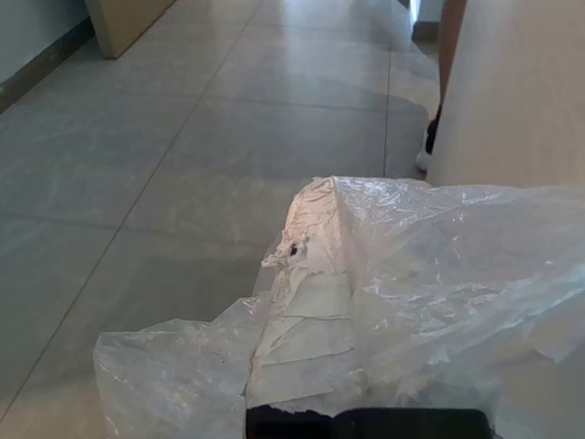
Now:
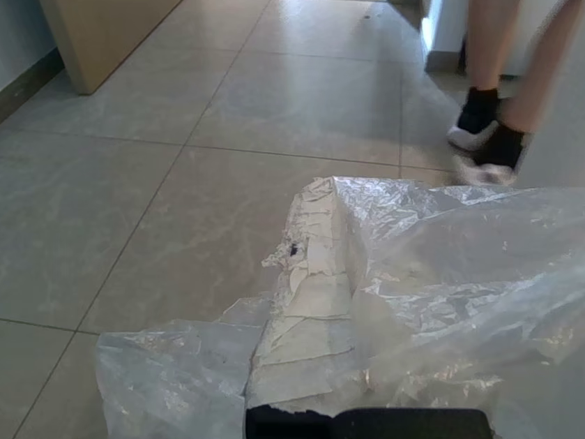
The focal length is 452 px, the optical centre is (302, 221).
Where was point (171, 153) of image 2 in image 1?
[190, 103]
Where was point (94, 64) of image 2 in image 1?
[119, 32]
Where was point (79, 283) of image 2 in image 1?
[119, 196]
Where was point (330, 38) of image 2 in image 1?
[328, 13]
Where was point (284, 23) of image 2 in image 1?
[286, 1]
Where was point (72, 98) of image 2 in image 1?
[101, 61]
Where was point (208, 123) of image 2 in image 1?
[220, 80]
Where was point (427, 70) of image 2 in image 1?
[413, 38]
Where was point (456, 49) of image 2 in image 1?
[437, 19]
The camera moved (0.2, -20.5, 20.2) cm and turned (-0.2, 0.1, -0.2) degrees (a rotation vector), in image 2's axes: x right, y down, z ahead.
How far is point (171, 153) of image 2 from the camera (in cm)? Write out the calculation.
Same point in image 1: (190, 103)
Lens distortion: small
Without the rotation = (190, 103) rotated by (0.2, -0.1, 0.2) degrees = (189, 101)
Shift in y = 101 - 153 = -52 px
Pixels from centre = 101 - 221 = -120 px
Depth = (focal length * move down - pixels from centre * move ahead) / shift = (452 * (-20.5) - (-120) * 20.2) / (-52) = (-9266 - (-2424)) / (-52) = -6842 / (-52) = 131.6 cm
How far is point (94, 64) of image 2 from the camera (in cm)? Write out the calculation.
Same point in image 1: (119, 32)
Lens distortion: small
Without the rotation = (119, 32) rotated by (0.2, -0.1, 0.2) degrees = (118, 29)
Shift in y = 29 - 64 = -35 px
Pixels from centre = 29 - 221 = -192 px
Depth = (focal length * move down - pixels from centre * move ahead) / shift = (452 * (-20.5) - (-192) * 20.2) / (-35) = (-9266 - (-3878.4)) / (-35) = -5387.6 / (-35) = 153.9 cm
